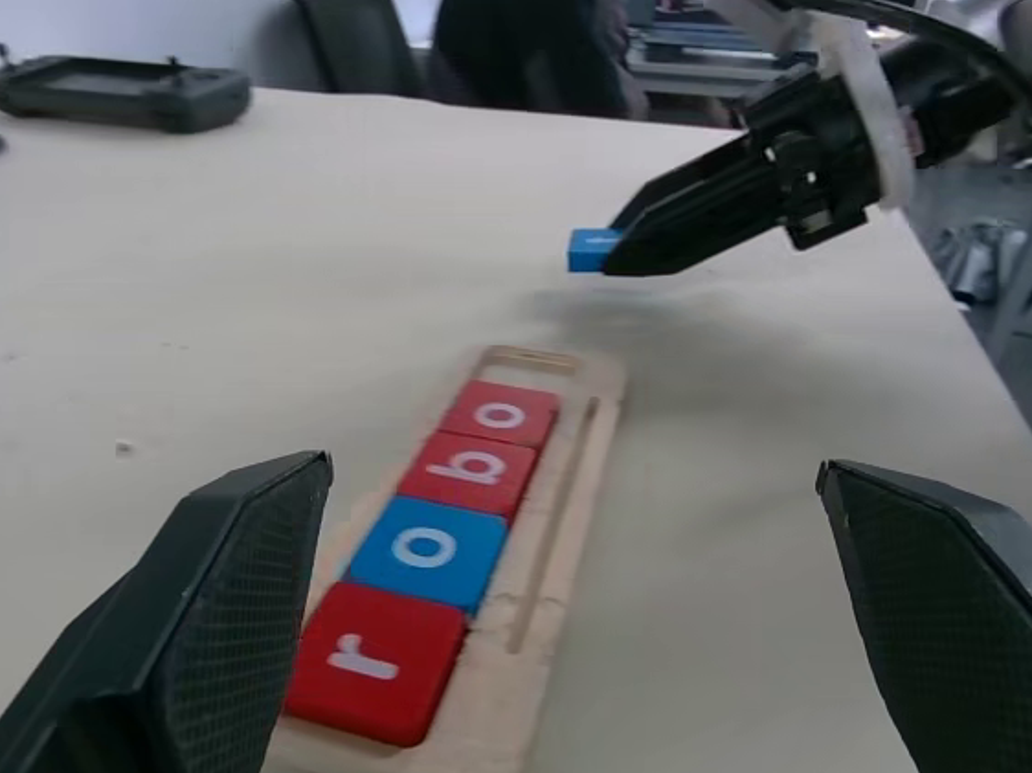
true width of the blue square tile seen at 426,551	0.03 meters.
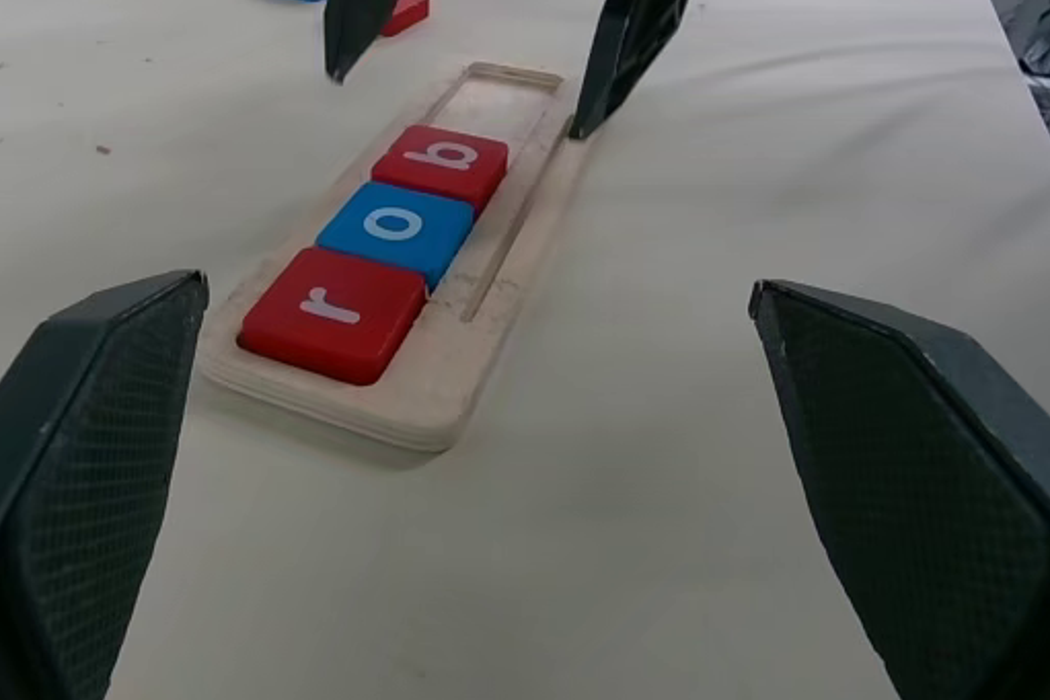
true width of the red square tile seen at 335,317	0.03 meters.
